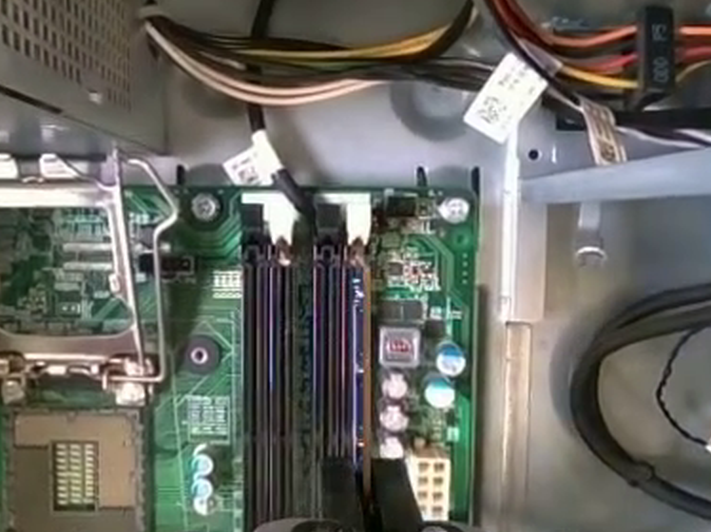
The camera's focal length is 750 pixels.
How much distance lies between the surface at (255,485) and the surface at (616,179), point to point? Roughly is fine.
Somewhere around 13 cm.
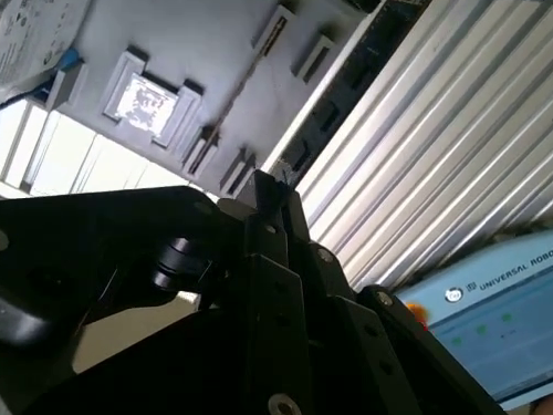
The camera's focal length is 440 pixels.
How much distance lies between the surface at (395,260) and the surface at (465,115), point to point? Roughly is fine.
Somewhere around 15 cm.
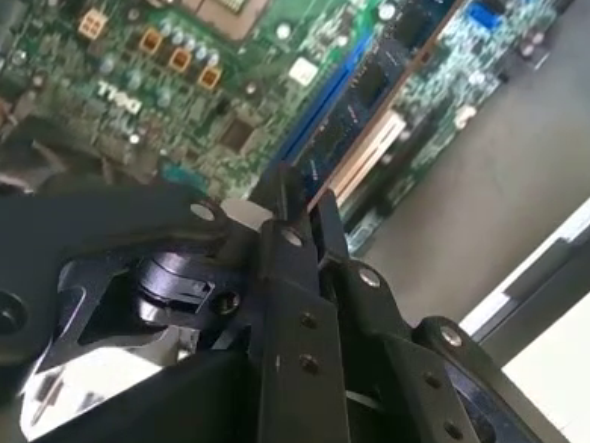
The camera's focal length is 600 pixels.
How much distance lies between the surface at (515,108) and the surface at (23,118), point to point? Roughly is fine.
Somewhere around 27 cm.
